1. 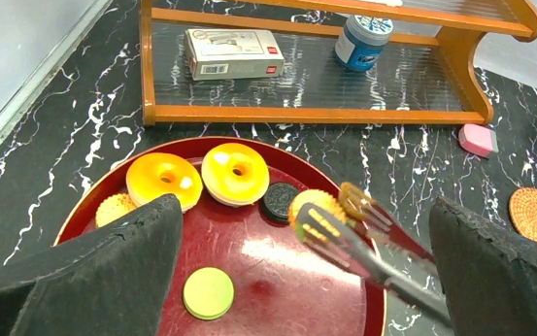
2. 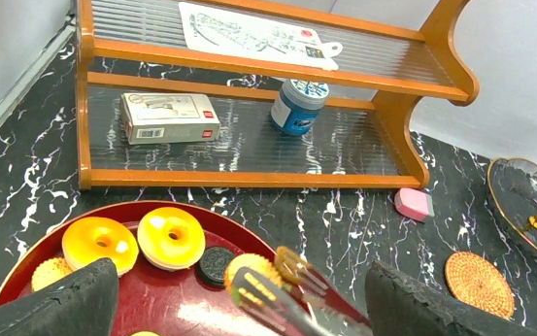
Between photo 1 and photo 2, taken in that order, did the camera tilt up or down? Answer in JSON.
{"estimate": "up"}
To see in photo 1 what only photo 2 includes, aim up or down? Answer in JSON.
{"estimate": "up"}
